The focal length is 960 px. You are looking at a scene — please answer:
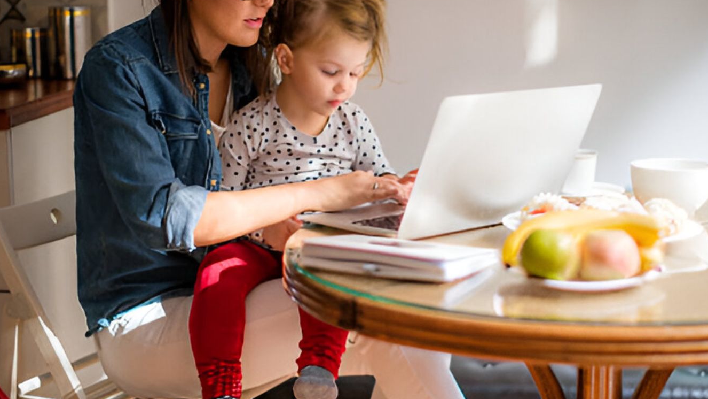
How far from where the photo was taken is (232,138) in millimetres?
1876

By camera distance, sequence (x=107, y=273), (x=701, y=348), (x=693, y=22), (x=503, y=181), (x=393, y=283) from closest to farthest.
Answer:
1. (x=701, y=348)
2. (x=393, y=283)
3. (x=503, y=181)
4. (x=107, y=273)
5. (x=693, y=22)

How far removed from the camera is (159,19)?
172cm

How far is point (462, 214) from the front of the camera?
4.59 ft

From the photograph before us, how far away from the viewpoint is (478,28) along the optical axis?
2758mm

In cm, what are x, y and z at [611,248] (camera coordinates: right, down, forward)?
(30, 6, 110)

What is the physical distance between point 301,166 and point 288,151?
4 centimetres

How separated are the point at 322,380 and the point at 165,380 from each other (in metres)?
0.30

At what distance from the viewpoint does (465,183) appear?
134cm

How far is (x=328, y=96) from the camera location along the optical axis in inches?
74.1

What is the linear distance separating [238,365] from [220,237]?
20 centimetres

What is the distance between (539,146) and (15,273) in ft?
2.97

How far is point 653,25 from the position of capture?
8.81ft

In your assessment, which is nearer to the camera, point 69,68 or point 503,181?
point 503,181

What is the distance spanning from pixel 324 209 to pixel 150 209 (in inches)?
10.9

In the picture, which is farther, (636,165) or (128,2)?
(128,2)

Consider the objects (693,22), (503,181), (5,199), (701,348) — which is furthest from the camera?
(693,22)

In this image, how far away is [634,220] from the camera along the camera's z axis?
3.78 ft

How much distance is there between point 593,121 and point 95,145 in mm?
1587

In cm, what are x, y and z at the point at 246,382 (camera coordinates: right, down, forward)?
(-18, 30, 161)

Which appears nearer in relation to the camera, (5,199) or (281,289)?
(281,289)

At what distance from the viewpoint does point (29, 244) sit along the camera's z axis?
1783mm

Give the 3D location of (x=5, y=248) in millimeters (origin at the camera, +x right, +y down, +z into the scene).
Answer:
(-590, 82, 1663)
